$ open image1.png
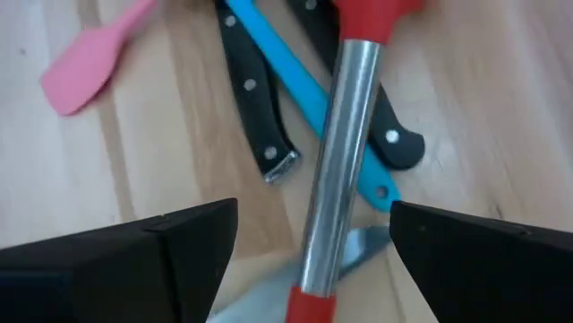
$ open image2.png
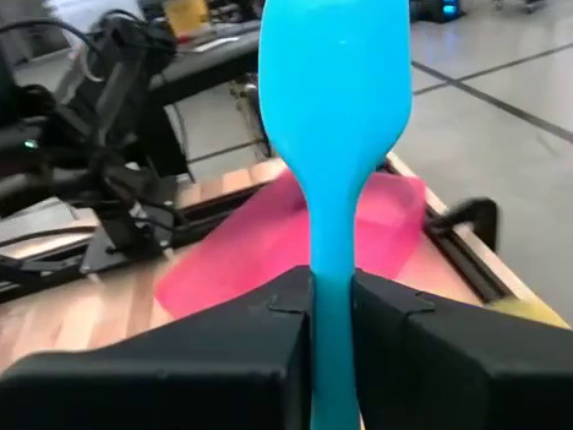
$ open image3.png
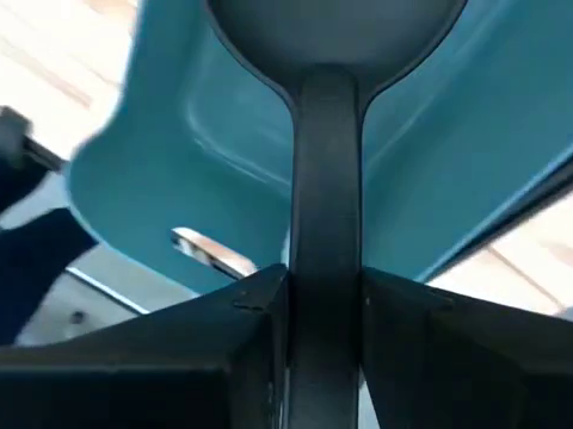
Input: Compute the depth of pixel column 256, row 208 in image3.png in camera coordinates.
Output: About 29.7 centimeters.
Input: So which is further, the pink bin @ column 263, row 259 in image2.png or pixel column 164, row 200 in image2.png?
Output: That's pixel column 164, row 200 in image2.png.
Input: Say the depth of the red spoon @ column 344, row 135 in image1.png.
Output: 11.8 centimeters, roughly.
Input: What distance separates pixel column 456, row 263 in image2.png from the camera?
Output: I'd say 40.3 centimeters.
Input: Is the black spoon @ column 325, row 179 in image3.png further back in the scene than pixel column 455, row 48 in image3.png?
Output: no
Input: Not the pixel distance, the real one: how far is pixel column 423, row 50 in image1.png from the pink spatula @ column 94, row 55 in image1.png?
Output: approx 20.1 centimeters
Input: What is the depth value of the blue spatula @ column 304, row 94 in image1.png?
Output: 14.6 centimeters from the camera.
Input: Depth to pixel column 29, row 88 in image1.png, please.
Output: Around 20.0 centimeters.
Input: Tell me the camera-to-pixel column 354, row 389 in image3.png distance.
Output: Roughly 9.1 centimeters.
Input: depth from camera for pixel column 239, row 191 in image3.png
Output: Maybe 30.1 centimeters.
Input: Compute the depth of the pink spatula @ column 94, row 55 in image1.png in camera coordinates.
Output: Estimated at 18.8 centimeters.
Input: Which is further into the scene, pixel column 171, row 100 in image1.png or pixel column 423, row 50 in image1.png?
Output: I'd go with pixel column 171, row 100 in image1.png.
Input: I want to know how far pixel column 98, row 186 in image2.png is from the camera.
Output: It's roughly 47.6 centimeters from the lens.
